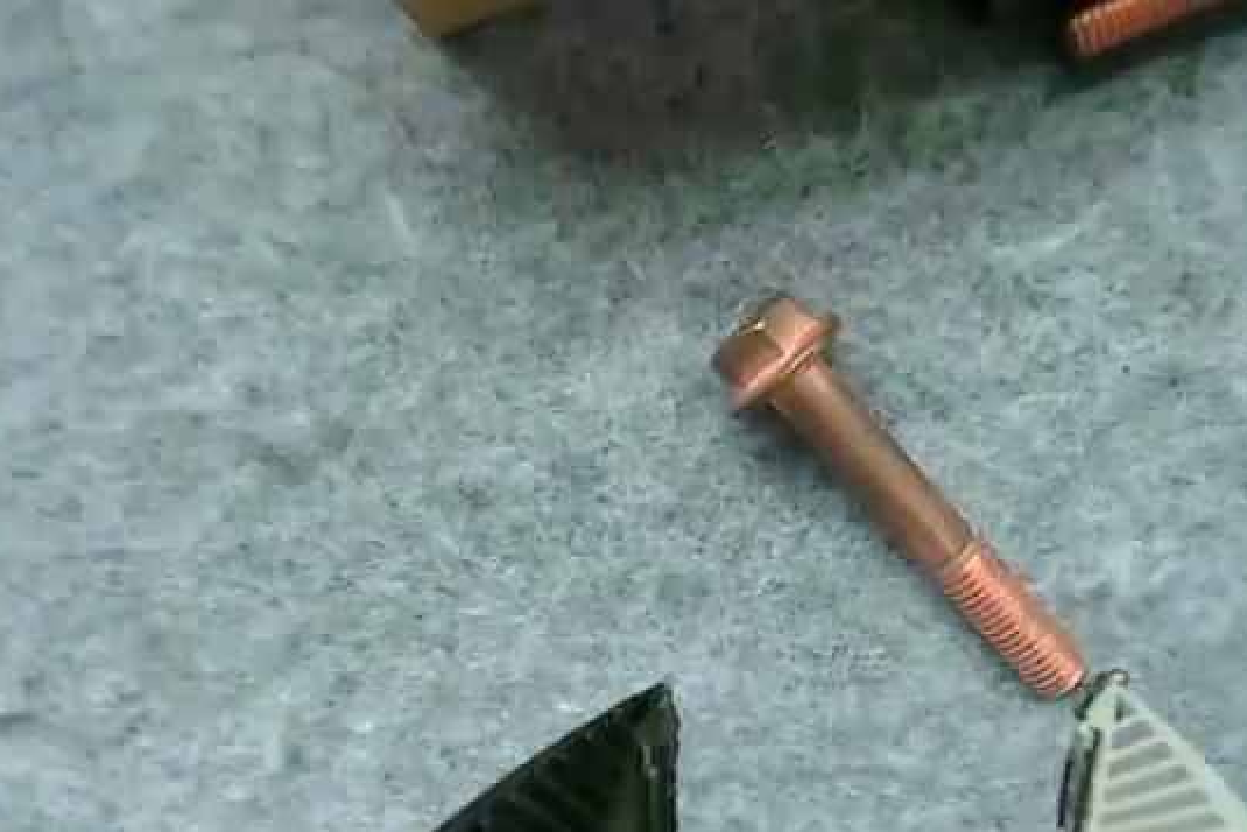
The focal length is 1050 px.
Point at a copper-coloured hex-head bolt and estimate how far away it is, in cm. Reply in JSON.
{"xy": [775, 362], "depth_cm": 14.4}
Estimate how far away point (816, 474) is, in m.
0.161
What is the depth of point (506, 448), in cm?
16.1
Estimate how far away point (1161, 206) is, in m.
0.152
